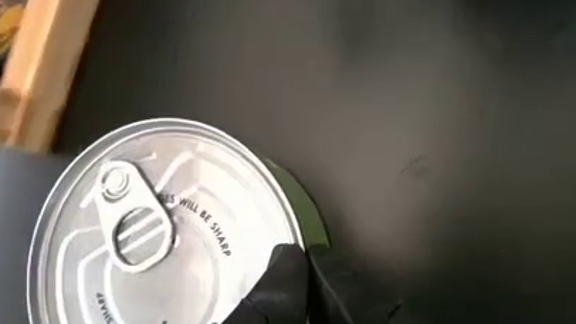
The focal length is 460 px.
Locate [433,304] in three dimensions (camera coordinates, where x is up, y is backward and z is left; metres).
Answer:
(-0.039, -0.125, -0.039)

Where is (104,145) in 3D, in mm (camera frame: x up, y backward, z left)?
(5, -126, 52)

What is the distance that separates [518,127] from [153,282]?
0.347ft

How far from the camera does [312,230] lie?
0.412 feet

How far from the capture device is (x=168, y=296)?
0.12 m

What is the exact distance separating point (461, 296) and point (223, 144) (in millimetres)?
75

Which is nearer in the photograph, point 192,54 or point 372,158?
point 372,158

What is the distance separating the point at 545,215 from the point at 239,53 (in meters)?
0.10

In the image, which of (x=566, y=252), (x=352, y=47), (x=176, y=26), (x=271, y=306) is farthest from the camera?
(x=176, y=26)

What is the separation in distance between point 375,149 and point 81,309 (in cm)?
9.6

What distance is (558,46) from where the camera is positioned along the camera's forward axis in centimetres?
12.8

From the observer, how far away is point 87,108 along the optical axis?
174 millimetres

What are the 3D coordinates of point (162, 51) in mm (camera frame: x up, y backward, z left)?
(40, -167, 46)

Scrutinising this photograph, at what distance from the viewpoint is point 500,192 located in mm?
126

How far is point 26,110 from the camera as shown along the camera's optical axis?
16.2cm

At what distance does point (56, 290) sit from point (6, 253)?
0.223 ft

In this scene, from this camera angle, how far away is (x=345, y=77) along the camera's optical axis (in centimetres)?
14.5

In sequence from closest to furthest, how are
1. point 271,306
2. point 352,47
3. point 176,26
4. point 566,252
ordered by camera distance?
point 271,306, point 566,252, point 352,47, point 176,26

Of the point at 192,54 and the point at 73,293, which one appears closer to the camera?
the point at 73,293

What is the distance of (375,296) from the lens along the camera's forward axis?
0.255 feet

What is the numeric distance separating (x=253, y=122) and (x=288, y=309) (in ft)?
0.29

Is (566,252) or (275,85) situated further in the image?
(275,85)

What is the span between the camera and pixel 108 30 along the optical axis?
177mm
